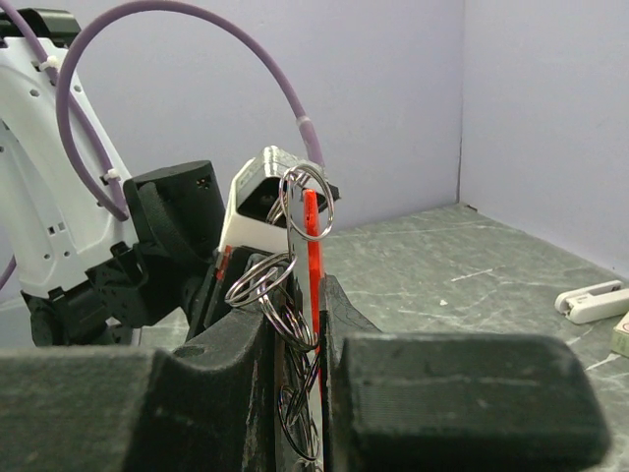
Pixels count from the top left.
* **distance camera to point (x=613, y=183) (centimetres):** 59.4
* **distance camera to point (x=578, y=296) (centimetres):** 51.0
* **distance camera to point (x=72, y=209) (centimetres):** 31.0
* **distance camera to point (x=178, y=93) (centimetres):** 67.4
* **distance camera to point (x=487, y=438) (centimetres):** 2.9
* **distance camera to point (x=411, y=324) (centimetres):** 53.4
